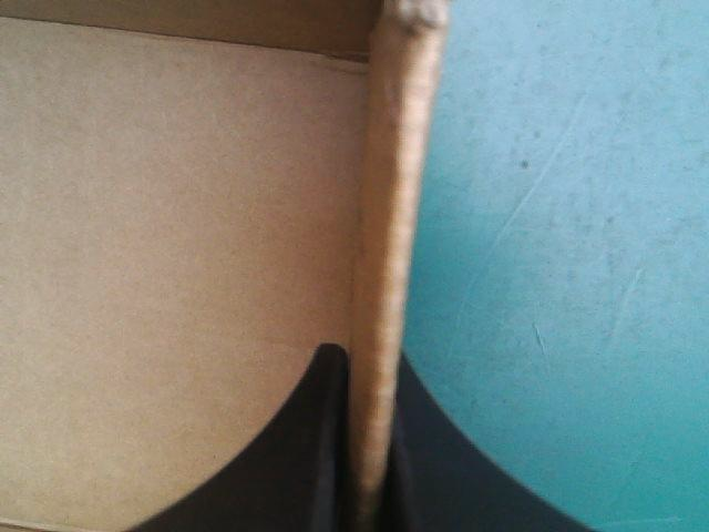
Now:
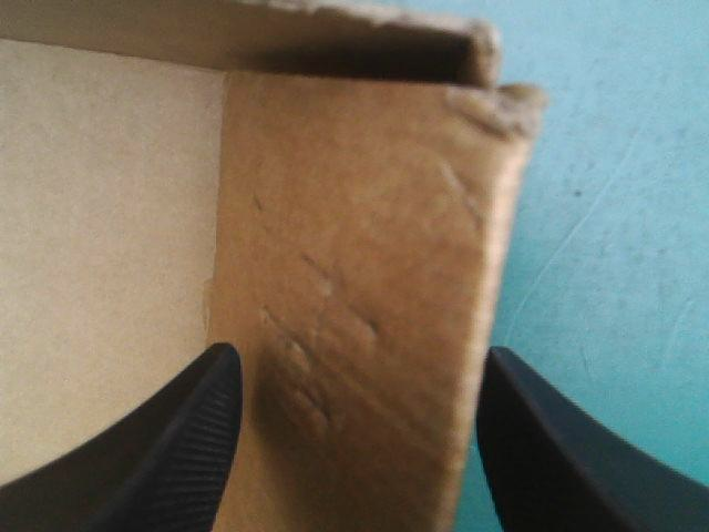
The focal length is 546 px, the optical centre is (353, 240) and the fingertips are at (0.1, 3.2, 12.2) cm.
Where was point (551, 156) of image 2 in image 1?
[497, 127]
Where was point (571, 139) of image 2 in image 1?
[516, 108]
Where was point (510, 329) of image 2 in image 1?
[461, 307]
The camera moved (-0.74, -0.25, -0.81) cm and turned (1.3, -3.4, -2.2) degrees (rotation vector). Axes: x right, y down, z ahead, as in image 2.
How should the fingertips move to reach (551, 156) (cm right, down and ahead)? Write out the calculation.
In image 1: (497, 127)
Lens distortion: small
Without the rotation = (497, 127) rotated by (-1.3, 3.4, 2.2) degrees = (536, 144)
Parallax in x = 536 - 551 = -15 px
Pixels from centre = 536 - 353 = 183 px
Depth = (focal length × move right - pixels from centre × move ahead) / parallax = (546 × (-0.74) - 183 × (-0.81)) / (-15) = (-404.04 - (-148.23)) / (-15) = -255.81 / (-15) = 17.1 cm
Right of the camera = (x - centre x) × depth / focal length = (551 - 353) × 17.1 / 546 = 6.2 cm
Down from the camera = (y - centre y) × depth / focal length = (156 - 240) × 17.1 / 546 = -2.6 cm
Offset = (right, down, depth) - fingertips = (6.2, -2.6, 17.1) - (0.1, 3.2, 12.2) = (6.1, -5.8, 4.9) cm
Would closing now pinch that exact spot? no
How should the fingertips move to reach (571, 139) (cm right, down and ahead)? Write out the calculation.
In image 1: (516, 108)
Lens distortion: small
Without the rotation = (516, 108) rotated by (-1.3, 3.4, 2.2) degrees = (556, 126)
Parallax in x = 556 - 571 = -15 px
Pixels from centre = 556 - 353 = 203 px
Depth = (focal length × move right - pixels from centre × move ahead) / parallax = (546 × (-0.74) - 203 × (-0.81)) / (-15) = (-404.04 - (-164.43)) / (-15) = -239.61 / (-15) = 16.0 cm
Right of the camera = (x - centre x) × depth / focal length = (571 - 353) × 16.0 / 546 = 6.4 cm
Down from the camera = (y - centre y) × depth / focal length = (139 - 240) × 16.0 / 546 = -3.0 cm
Offset = (right, down, depth) - fingertips = (6.4, -3.0, 16.0) - (0.1, 3.2, 12.2) = (6.3, -6.2, 3.8) cm
Would closing now pinch that exact spot? no
